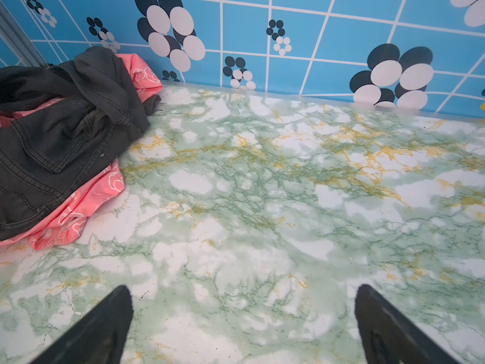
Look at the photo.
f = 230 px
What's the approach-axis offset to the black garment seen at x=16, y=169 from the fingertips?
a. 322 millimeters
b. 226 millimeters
b
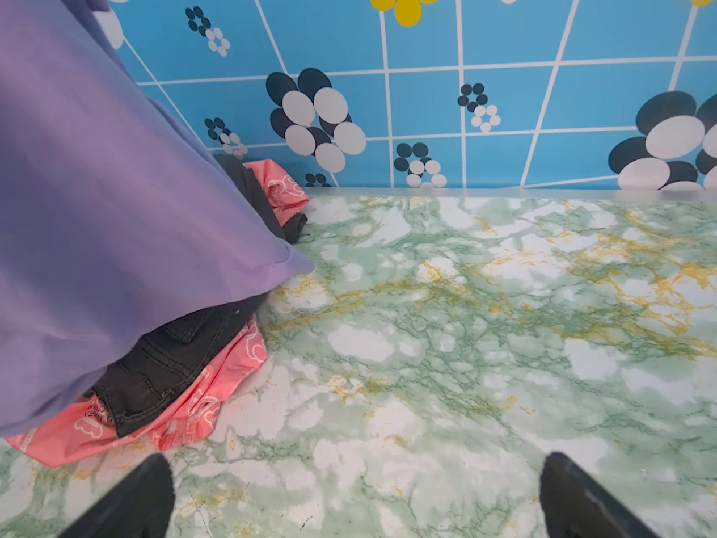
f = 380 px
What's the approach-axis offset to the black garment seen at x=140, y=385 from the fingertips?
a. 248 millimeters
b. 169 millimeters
a
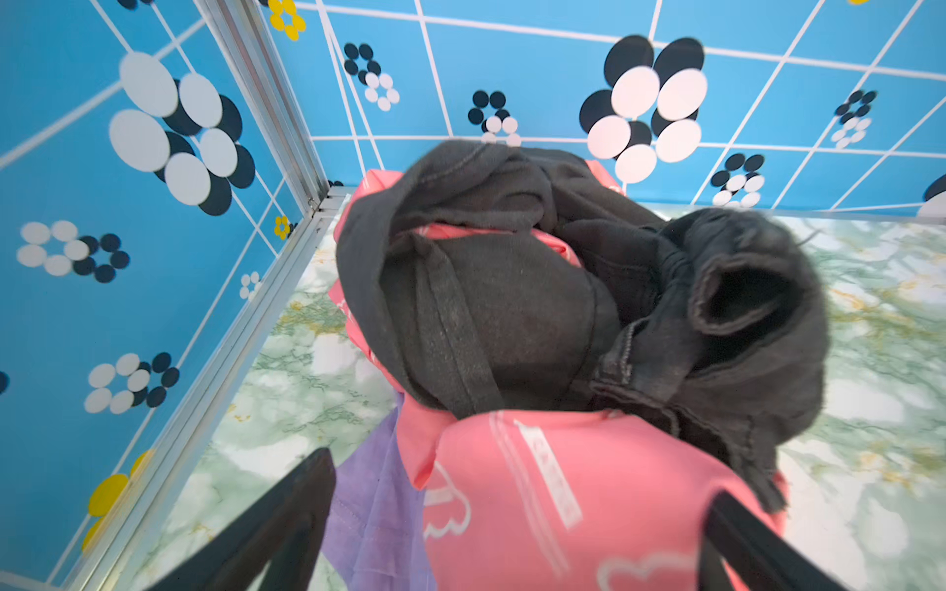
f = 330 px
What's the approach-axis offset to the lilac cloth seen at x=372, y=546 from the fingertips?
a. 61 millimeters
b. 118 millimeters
a
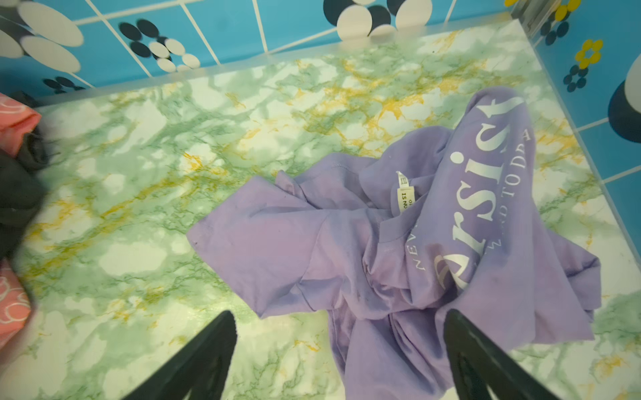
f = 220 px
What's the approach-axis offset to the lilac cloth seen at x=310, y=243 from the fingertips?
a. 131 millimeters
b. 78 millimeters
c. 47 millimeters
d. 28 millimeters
a
